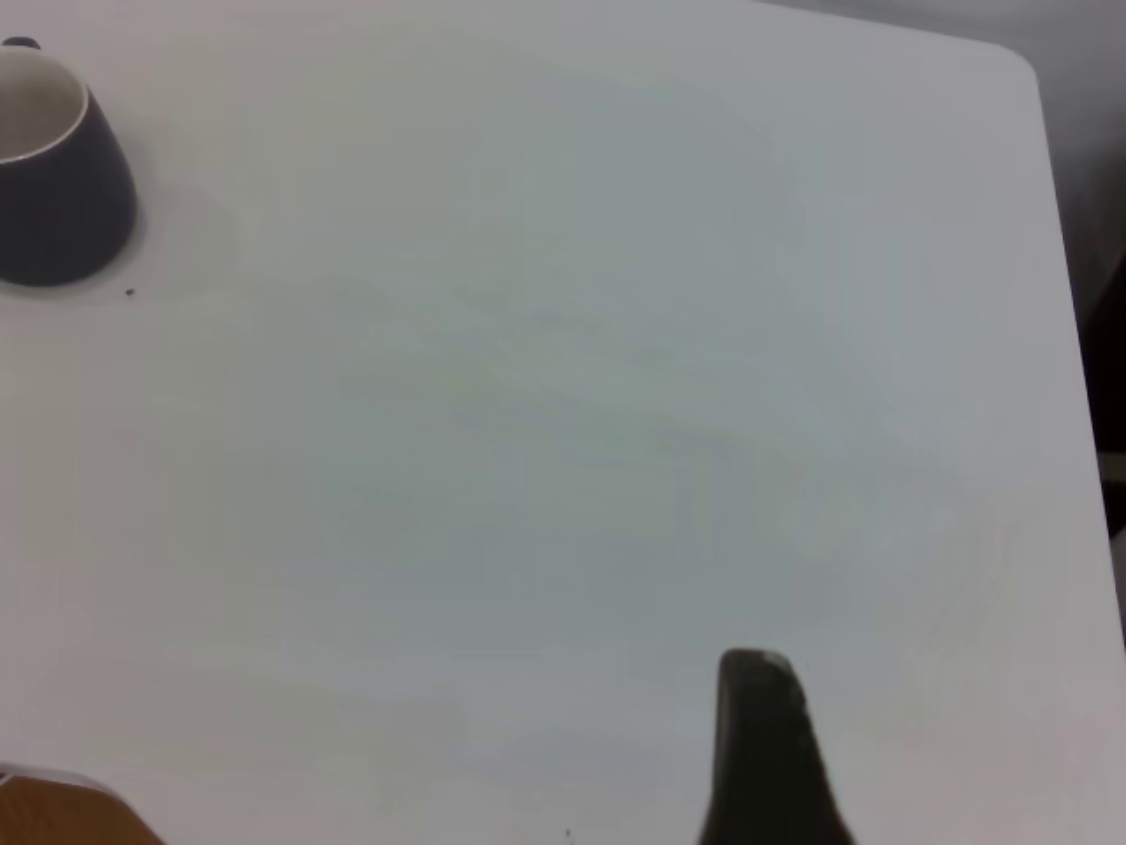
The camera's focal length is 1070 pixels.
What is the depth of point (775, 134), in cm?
64.5
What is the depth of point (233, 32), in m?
0.640
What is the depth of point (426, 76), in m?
0.639
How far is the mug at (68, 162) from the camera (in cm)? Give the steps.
Actual span ≈ 10.2 cm
Edges: (68, 69), (68, 280)
Span in the image = 280 - 69 = 211 px
Distance = focal length × actual span / span in the image = 1070 × 10.2 / 211 = 51.7 cm
